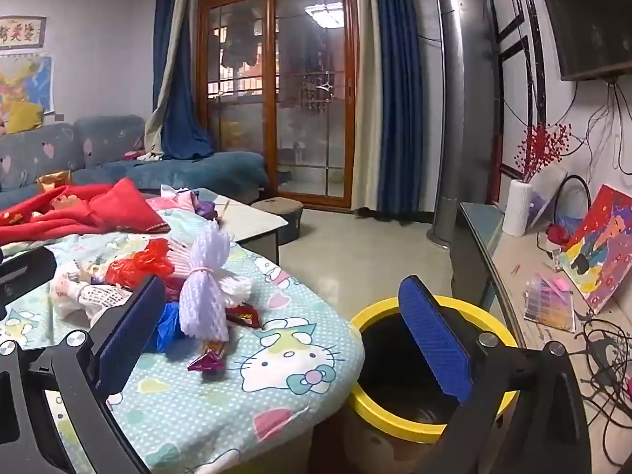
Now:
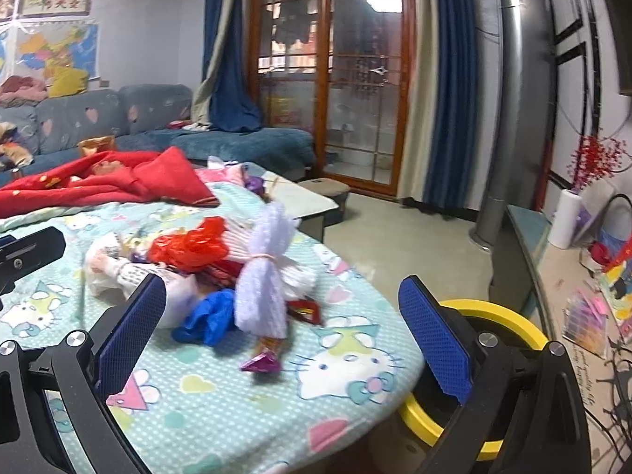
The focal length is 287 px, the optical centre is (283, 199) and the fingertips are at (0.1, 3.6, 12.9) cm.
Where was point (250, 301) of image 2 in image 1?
[191, 308]
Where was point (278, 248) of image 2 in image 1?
[216, 262]
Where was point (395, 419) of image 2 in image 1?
[350, 411]
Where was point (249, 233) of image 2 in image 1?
[190, 251]
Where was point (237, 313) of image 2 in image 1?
[181, 319]
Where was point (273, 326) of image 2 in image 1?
[214, 330]
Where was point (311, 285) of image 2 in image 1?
[247, 292]
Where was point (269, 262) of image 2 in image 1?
[207, 274]
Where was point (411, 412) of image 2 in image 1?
[360, 401]
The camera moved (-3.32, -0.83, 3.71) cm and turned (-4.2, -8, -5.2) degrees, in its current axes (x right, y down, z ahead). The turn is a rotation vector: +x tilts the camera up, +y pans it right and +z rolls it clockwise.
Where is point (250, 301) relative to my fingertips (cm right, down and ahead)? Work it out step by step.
Match in image 1: (191, 308)
Lens distortion: too large to triangulate
Depth ≈ 24.0 cm
Right of the camera ≈ -2.8 cm
Down from the camera ≈ 9.0 cm
From the fingertips = (right, down, depth) - fingertips = (-2.8, 9.0, 24.0) - (0.1, 3.6, 12.9) = (-2.9, 5.4, 11.1) cm
Would the fingertips close on that exact spot? no
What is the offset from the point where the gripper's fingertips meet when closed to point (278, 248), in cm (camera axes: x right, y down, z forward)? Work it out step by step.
Match in image 1: (216, 262)
Lens distortion: too large to triangulate
Depth ≈ 29.6 cm
Right of the camera ≈ -0.4 cm
Down from the camera ≈ 5.2 cm
From the fingertips = (right, down, depth) - fingertips = (-0.4, 5.2, 29.6) - (0.1, 3.6, 12.9) = (-0.5, 1.6, 16.7) cm
Would the fingertips close on that exact spot? no
